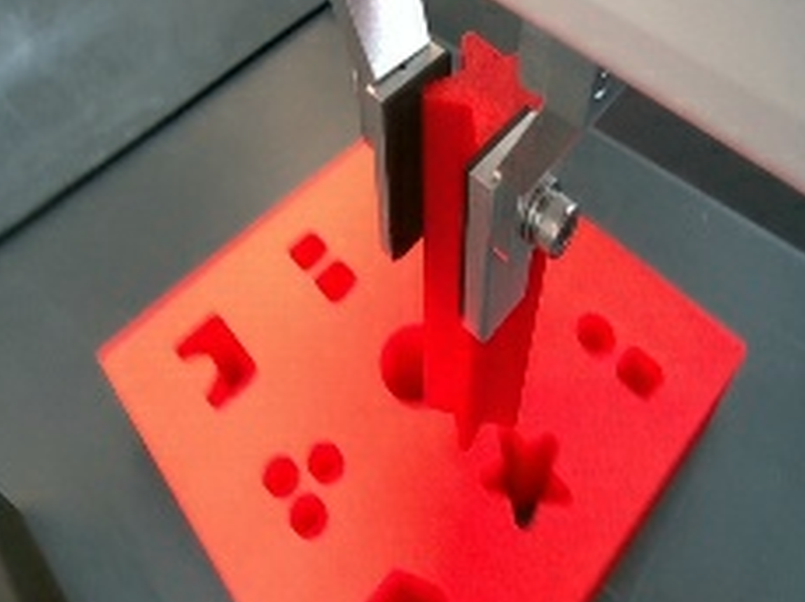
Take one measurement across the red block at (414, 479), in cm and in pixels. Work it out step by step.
True span ≈ 23.5 cm
Endpoints: (159, 306), (590, 599)
Apparent span = √((590 − 159)² + (599 − 306)²) = 521 px
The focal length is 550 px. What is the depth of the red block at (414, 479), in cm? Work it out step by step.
Depth = focal length × true span ÷ apparent span = 550 × 23.5 ÷ 521 = 24.8 cm
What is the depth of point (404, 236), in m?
0.153
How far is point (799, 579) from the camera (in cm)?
25.5
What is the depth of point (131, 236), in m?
0.387
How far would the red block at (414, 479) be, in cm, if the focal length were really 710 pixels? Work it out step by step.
Depth = focal length × true span ÷ apparent span = 710 × 23.5 ÷ 521 = 32.0 cm
